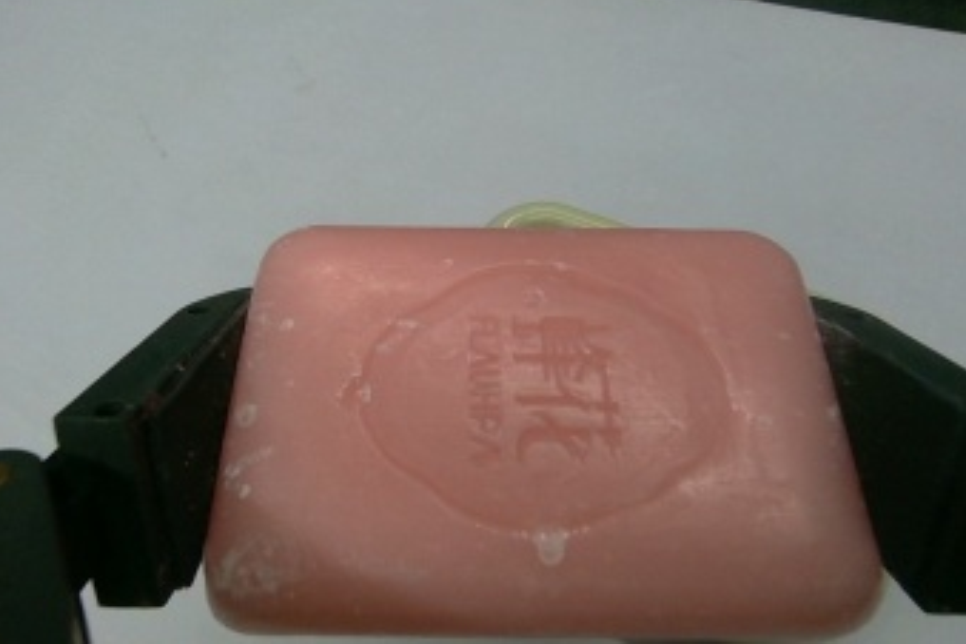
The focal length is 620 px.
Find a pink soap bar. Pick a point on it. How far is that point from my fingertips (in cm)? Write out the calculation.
Where the fingertips would meet: pixel (512, 337), depth ≈ 11.2 cm
Pink soap bar: pixel (537, 451), depth ≈ 6.8 cm
Ahead = object depth − fingertip depth = 6.8 − 11.2 = -4.4 cm
Right of the fingertips ≈ -0.1 cm
Down from the fingertips ≈ 1.0 cm
Straight-line distance = √(ahead² + right² + down²) = √((-4.4)² + (-0.1)² + 1.0²) = 4.5 cm
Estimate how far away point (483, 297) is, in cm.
7.8
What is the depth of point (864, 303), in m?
0.199
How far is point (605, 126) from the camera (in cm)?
25.5
